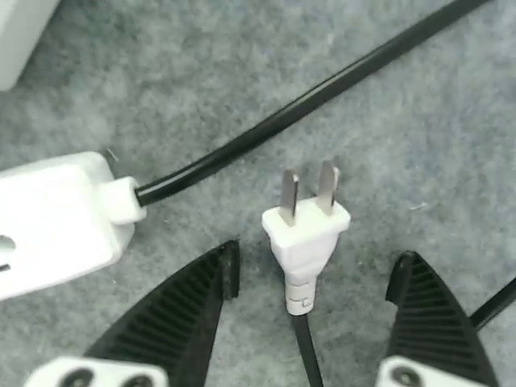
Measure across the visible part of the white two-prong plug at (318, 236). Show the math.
Actual size ≈ 2.3 cm
Edge pixels: (271, 249), (346, 229)
Apparent size = √((346 - 271)² + (249 - 229)²) = 78 px
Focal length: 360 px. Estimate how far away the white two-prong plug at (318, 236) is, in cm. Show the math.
Depth = focal length × actual size / apparent size = 360 × 2.3 / 78 = 10.6 cm
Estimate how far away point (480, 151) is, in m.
0.116
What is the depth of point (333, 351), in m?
0.135
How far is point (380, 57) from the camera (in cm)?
10.1
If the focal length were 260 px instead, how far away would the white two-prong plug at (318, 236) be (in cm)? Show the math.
Depth = focal length × actual size / apparent size = 260 × 2.3 / 78 = 7.7 cm
